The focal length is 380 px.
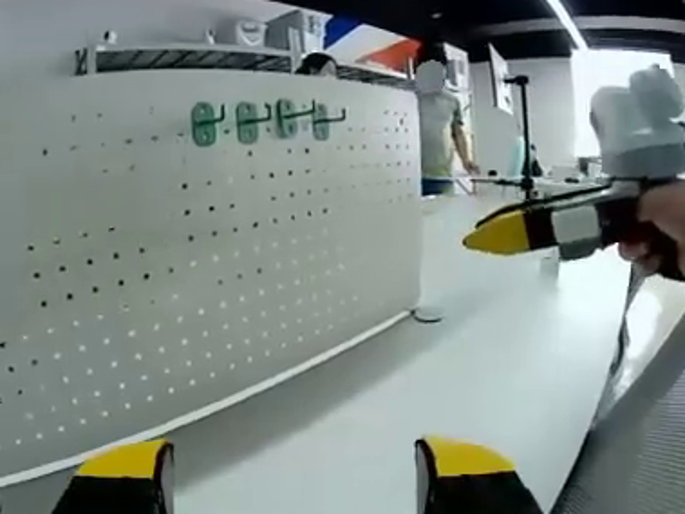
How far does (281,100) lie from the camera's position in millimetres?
398

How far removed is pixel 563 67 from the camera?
14.180ft

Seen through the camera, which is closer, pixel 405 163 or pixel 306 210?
pixel 306 210

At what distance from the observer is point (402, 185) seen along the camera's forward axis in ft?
1.91

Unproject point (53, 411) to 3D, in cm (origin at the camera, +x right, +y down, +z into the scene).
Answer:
(-27.1, 14.9, 26.6)

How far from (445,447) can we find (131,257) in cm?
31.3

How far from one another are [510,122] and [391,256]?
5.09m

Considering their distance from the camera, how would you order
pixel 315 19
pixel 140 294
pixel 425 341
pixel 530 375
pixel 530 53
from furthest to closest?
1. pixel 530 53
2. pixel 315 19
3. pixel 425 341
4. pixel 530 375
5. pixel 140 294

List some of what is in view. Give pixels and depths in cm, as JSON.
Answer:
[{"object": "white pegboard plate", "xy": [121, 276], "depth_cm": 30.7}, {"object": "white tabletop", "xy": [302, 420], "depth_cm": 39.5}]

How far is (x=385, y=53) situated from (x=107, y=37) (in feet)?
11.27

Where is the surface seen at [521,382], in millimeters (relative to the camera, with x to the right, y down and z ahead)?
(235, 157, 437)

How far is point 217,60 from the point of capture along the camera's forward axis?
100.02 inches

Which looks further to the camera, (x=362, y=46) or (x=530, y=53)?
(x=530, y=53)

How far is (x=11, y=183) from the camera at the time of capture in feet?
0.72

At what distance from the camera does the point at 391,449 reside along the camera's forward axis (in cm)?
34.7

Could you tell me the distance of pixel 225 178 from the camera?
0.37 meters

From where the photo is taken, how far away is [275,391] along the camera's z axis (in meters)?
0.45

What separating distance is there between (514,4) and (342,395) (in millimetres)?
4887
